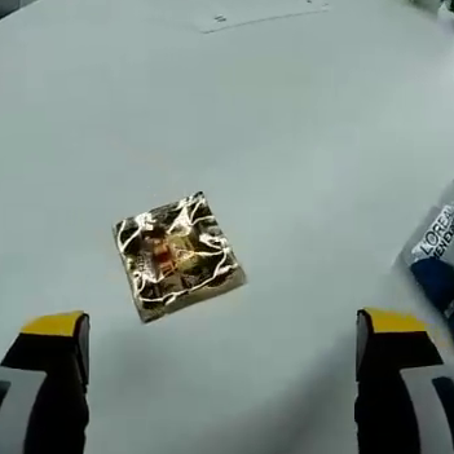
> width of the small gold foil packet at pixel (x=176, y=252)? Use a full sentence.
From the image, the width of the small gold foil packet at pixel (x=176, y=252) is estimated at 6.4 centimetres.
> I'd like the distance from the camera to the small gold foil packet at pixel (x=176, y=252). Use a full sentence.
The z-distance from the camera to the small gold foil packet at pixel (x=176, y=252) is 16.0 centimetres.
